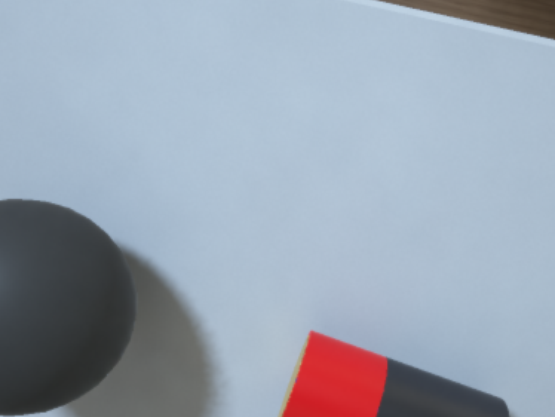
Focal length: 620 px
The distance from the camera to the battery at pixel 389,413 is 159 mm.
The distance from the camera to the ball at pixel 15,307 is 143 mm.
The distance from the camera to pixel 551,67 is 167 mm.
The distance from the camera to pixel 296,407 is 160 mm.
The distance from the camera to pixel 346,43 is 174 mm.
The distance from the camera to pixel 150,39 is 181 mm.
